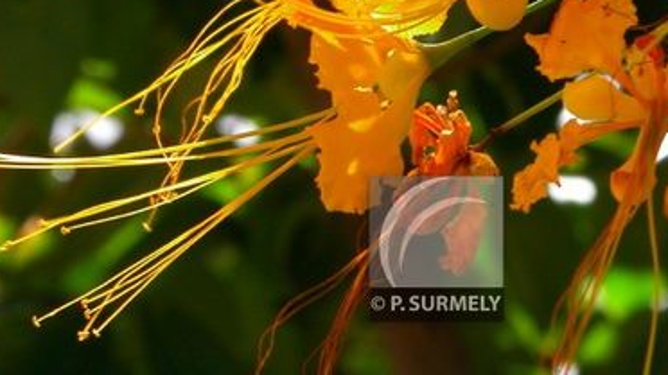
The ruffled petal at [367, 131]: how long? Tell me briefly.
close to 1.1 inches
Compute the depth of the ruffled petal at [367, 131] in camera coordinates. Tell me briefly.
18.2 inches, roughly.
